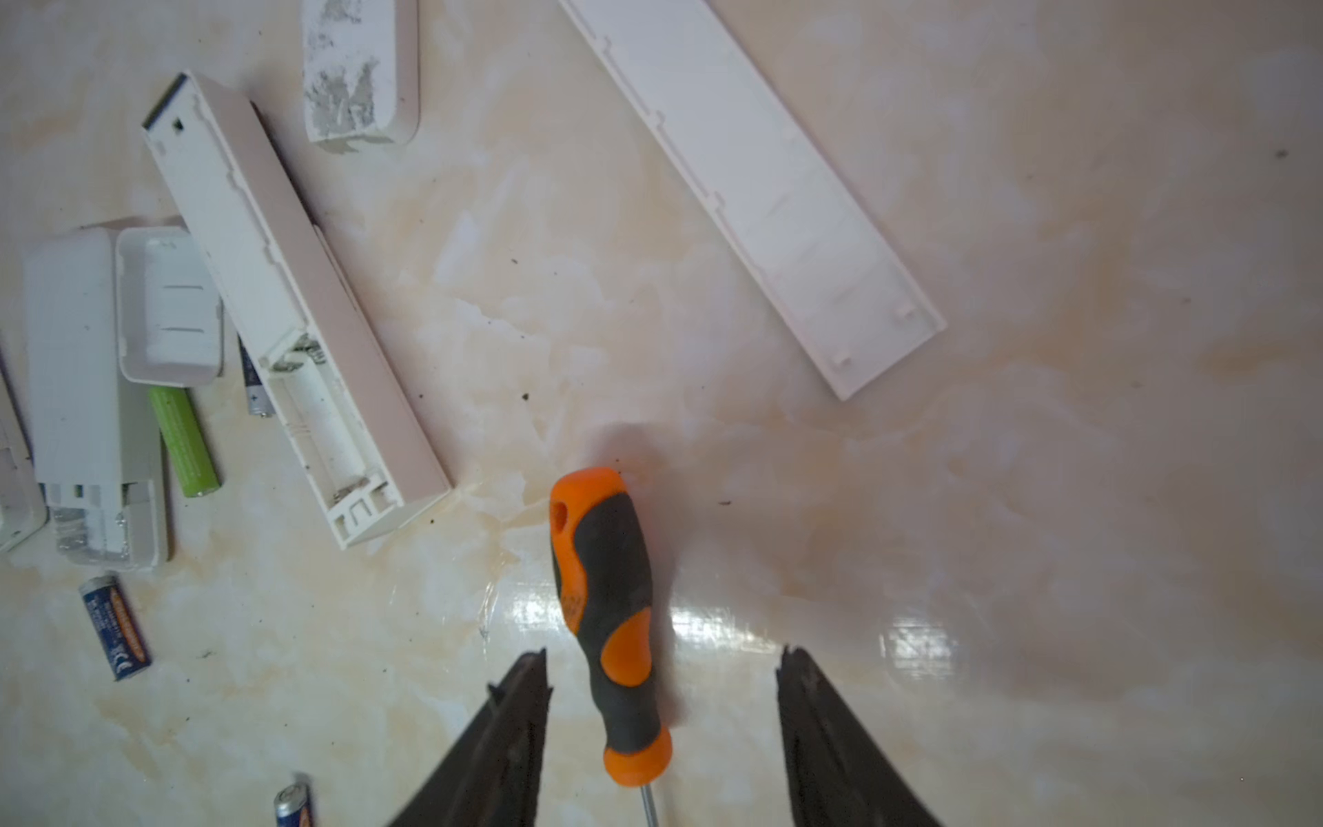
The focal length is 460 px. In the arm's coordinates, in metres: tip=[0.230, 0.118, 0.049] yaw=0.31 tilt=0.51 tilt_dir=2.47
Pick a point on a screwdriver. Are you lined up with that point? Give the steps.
Screwdriver: at (608, 608)
Going straight down, the gripper lands at: (696, 592)
Error right in the picture ≈ -0.018 m
Error up in the picture ≈ 0.004 m
Picture right, in the arm's axes = (cos(yaw), sin(yaw)) = (cos(0.31), sin(0.31)) = (0.952, 0.305)
Picture up, in the arm's axes = (-sin(yaw), cos(yaw)) = (-0.305, 0.952)
Move = error right * picture right + error up * picture up = -0.018 * (0.952, 0.305) + 0.004 * (-0.305, 0.952) = (-0.018, -0.002) m
New position = tip + move = (0.230, 0.118) + (-0.018, -0.002) = (0.212, 0.116) m
Length of the move = sqrt((-0.018)^2 + (-0.002)^2) = 0.018 m
Lined up (within 0.02 m)? 0.018 < 0.02, so yes
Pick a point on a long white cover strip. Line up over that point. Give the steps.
Long white cover strip: at (752, 187)
Going straight down, the gripper lands at: (696, 592)
Error right in the picture ≈ 0.015 m
Error up in the picture ≈ 0.105 m
Picture right, in the arm's axes = (cos(yaw), sin(yaw)) = (cos(0.31), sin(0.31)) = (0.952, 0.305)
Picture up, in the arm's axes = (-sin(yaw), cos(yaw)) = (-0.305, 0.952)
Move = error right * picture right + error up * picture up = 0.015 * (0.952, 0.305) + 0.105 * (-0.305, 0.952) = (-0.018, 0.105) m
New position = tip + move = (0.230, 0.118) + (-0.018, 0.105) = (0.212, 0.223) m
Length of the move = sqrt((-0.018)^2 + 0.105^2) = 0.107 m
Lined up before moving (within 0.02 m)? 0.107 >= 0.02, so no
